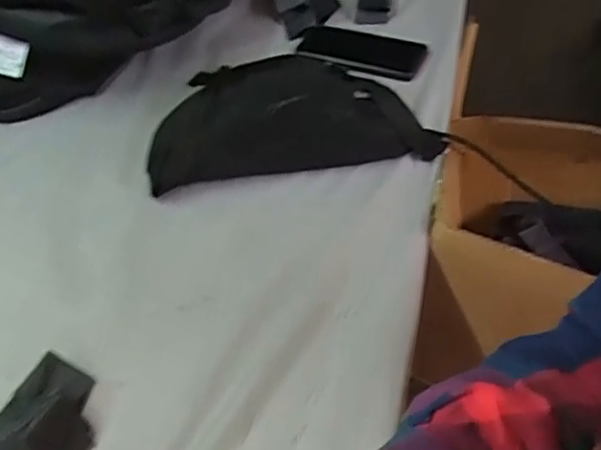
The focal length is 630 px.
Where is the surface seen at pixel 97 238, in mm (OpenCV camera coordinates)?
(-212, 14, 650)

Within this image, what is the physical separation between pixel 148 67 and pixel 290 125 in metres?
0.266

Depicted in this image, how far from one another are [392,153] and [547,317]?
0.222 m

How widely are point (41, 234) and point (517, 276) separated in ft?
1.578

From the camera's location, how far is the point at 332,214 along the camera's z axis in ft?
1.917

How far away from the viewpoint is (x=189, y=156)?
2.128ft

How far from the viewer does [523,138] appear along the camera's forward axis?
91.7 centimetres

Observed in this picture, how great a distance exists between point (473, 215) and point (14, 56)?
0.785m

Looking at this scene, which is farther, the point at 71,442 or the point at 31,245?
the point at 31,245

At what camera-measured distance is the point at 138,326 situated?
549 millimetres

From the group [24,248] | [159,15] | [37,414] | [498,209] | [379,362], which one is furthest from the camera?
[498,209]

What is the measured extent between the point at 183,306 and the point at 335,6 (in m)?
0.527

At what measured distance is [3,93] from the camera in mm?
721

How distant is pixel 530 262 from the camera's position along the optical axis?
0.555 m

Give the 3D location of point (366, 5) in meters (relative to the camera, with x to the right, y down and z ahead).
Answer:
(0.088, -0.293, 0.833)

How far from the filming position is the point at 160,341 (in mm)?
535

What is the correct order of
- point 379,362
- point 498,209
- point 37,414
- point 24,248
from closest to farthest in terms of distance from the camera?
point 37,414 < point 379,362 < point 24,248 < point 498,209

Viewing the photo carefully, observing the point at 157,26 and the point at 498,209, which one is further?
the point at 498,209

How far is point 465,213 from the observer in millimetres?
1131

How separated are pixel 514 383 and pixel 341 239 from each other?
0.275 metres

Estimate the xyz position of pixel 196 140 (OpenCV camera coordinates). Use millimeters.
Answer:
(-107, -88, 647)

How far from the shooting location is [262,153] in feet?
2.168
